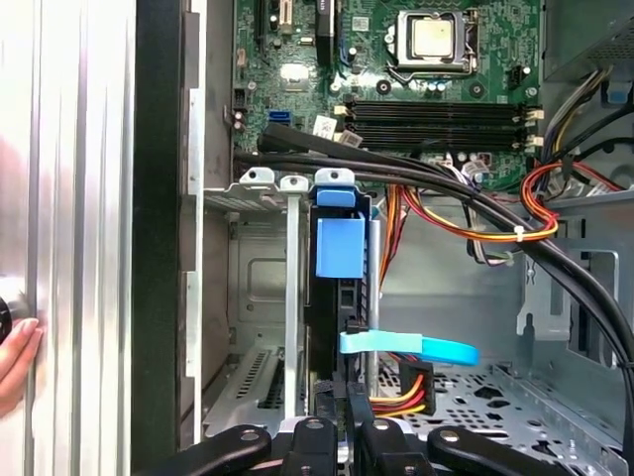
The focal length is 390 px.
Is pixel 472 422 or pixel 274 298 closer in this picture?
pixel 472 422

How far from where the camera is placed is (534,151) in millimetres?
312

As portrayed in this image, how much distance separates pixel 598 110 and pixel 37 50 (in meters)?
0.472

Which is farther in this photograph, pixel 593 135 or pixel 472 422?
pixel 593 135

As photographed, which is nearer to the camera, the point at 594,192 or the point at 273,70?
the point at 594,192

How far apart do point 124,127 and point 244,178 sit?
21.5 cm

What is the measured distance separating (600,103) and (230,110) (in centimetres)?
30.4

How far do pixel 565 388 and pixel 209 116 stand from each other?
1.025ft

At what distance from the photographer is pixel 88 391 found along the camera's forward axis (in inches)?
12.94

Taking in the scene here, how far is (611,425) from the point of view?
23.2cm

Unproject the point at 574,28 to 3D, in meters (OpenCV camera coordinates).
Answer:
(0.190, -0.159, 0.286)

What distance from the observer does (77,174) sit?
328 millimetres

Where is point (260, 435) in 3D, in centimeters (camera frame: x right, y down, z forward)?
(-1.5, 5.0, 10.1)

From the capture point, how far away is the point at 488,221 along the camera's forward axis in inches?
10.16

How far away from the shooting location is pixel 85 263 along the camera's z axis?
32.9 cm

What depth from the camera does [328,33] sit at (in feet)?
0.817

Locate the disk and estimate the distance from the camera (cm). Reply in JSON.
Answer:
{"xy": [337, 298], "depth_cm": 17.9}

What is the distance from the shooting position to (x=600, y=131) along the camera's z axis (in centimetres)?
32.2
